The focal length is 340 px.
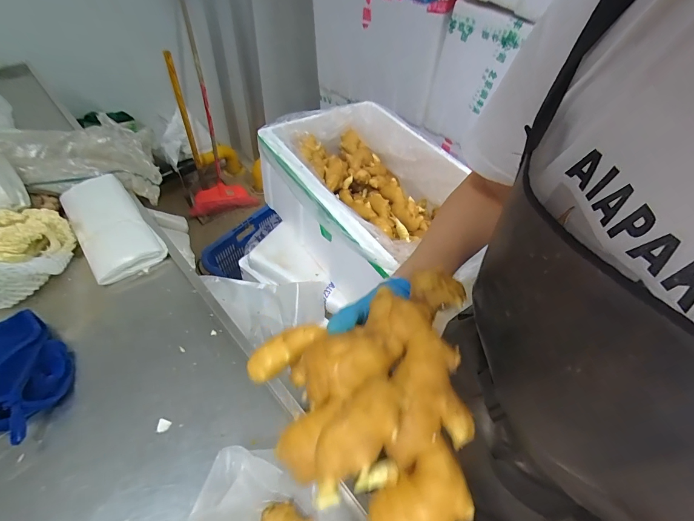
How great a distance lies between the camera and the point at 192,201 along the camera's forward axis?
2.038 m

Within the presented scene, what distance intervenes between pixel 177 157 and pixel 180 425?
1.636 metres

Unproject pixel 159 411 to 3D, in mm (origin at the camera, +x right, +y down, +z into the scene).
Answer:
(-298, 240, 541)

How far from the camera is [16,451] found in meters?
0.488

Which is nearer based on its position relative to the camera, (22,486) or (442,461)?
(442,461)

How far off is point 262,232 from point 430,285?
2.291 feet

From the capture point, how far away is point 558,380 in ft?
0.825

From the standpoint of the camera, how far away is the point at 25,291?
2.014 ft

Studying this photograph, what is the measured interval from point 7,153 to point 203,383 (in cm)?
68.9

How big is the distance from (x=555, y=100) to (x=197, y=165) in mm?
1993

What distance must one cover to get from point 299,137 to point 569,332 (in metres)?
0.733

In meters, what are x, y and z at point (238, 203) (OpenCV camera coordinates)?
(-0.627, -0.330, 1.965)

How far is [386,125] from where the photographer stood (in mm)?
906

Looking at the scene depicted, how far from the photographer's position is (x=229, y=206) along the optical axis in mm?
1997

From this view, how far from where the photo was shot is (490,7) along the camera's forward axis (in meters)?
1.002

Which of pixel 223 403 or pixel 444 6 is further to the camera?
pixel 444 6

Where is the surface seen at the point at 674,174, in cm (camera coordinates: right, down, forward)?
(16.7, -4.4, 17.4)

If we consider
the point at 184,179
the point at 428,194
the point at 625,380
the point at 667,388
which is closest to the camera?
the point at 667,388

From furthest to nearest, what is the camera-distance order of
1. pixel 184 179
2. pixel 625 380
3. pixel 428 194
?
pixel 184 179 > pixel 428 194 > pixel 625 380

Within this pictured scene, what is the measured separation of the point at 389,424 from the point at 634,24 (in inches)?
11.30

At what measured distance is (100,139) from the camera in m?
0.798

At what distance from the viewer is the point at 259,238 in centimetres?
94.2

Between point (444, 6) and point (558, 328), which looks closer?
point (558, 328)
